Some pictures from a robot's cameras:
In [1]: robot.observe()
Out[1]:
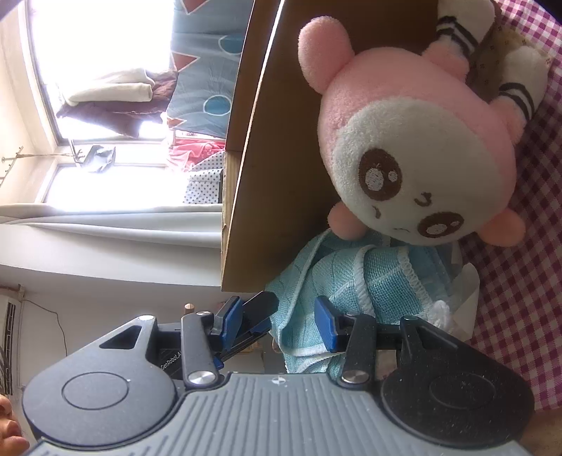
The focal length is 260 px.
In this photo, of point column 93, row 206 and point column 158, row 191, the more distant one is point column 158, row 191.
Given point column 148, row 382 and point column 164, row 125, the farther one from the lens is point column 164, row 125.
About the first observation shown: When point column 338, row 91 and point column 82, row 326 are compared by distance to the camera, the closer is point column 338, row 91.
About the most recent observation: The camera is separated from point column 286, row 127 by five inches.
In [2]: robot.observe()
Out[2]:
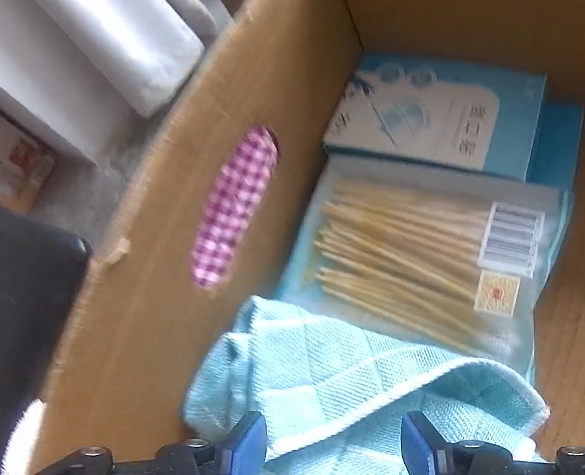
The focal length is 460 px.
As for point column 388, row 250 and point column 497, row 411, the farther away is point column 388, row 250.
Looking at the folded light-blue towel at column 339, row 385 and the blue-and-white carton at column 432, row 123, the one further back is the blue-and-white carton.
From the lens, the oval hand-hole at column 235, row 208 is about eight inches away.
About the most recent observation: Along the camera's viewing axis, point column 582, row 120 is eight inches out.
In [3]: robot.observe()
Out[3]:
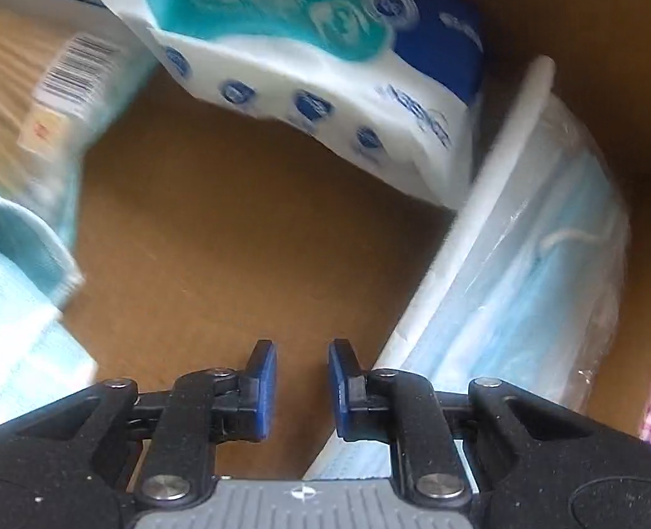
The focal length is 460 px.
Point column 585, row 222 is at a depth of seven inches.
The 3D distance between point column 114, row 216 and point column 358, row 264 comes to three inches.
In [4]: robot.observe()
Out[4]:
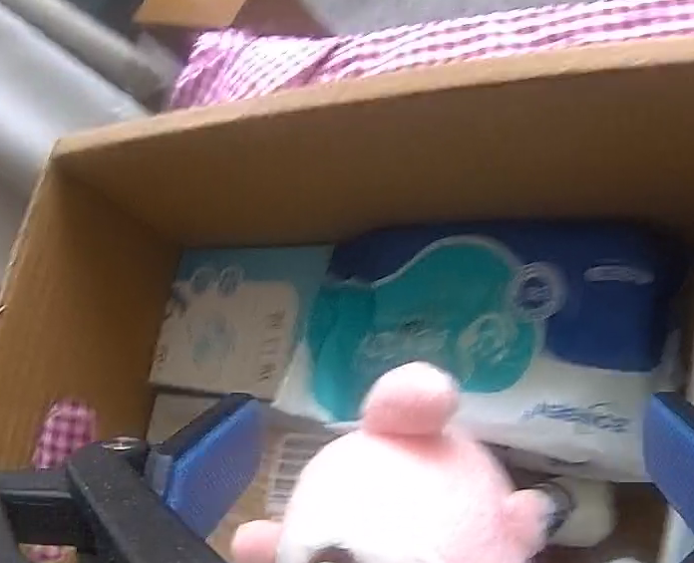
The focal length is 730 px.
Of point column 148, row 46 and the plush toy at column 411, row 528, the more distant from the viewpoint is point column 148, row 46.
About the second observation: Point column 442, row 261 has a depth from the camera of eight inches.
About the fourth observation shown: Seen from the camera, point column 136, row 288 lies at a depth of fourteen inches.
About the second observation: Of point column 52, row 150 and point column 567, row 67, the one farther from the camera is point column 52, row 150.
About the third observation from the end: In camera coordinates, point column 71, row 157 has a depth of forty-seven inches.
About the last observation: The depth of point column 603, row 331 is nine inches.
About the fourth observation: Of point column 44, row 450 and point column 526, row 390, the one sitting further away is point column 44, row 450.
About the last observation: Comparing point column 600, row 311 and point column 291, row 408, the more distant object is point column 291, row 408.
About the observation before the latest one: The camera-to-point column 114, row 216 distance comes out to six inches.
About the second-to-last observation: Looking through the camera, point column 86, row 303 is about six inches away.
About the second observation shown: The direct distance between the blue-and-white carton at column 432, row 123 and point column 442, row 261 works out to three inches.
